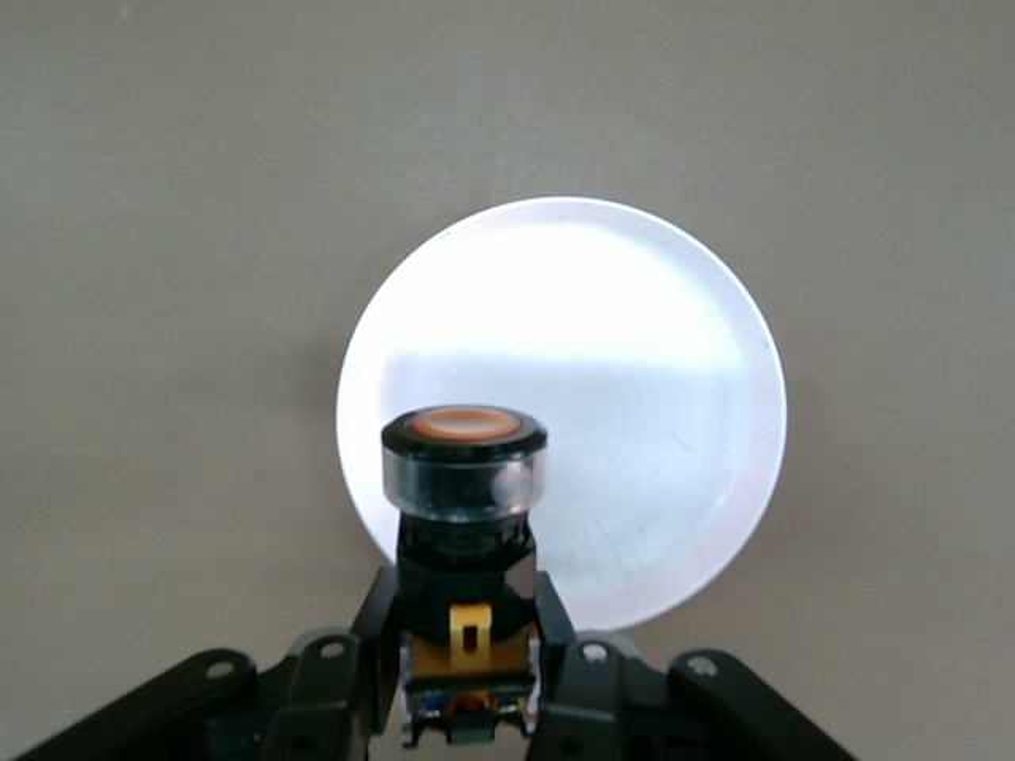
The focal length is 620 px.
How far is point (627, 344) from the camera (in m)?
0.255
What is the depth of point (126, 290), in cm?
27.0
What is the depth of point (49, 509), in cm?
28.8
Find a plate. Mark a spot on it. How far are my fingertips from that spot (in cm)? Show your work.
Where the fingertips would meet: at (471, 606), depth ≈ 16.4 cm
Plate: at (579, 313), depth ≈ 25.4 cm
Ahead = object depth - fingertip depth = 25.4 - 16.4 = 9.0 cm
Right of the fingertips ≈ 3.9 cm
Down from the fingertips ≈ -8.9 cm
Straight-line distance = √(ahead² + right² + down²) = √(9.0² + 3.9² + (-8.9)²) = 13.2 cm
